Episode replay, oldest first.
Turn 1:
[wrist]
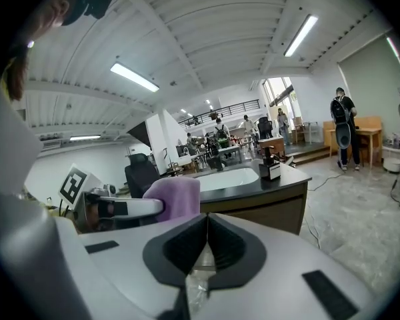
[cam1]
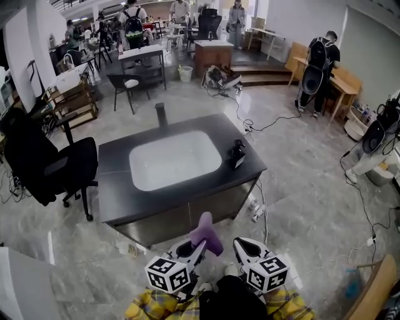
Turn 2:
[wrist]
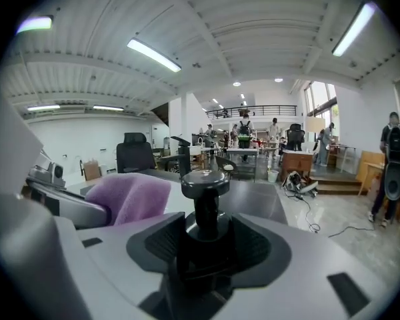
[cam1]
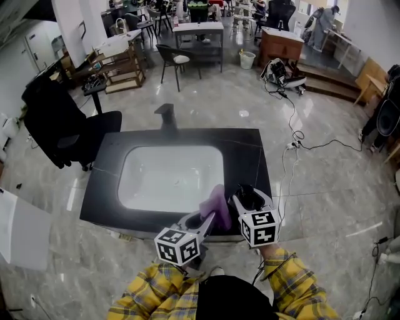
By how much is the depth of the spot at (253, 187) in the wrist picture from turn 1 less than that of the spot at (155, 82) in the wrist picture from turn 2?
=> 204.4 cm
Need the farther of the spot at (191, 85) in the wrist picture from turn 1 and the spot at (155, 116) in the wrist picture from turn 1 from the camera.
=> the spot at (155, 116) in the wrist picture from turn 1
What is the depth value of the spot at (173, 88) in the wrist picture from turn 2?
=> 302.0 cm
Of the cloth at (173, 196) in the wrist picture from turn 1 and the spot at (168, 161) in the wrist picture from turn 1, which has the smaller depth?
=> the cloth at (173, 196) in the wrist picture from turn 1
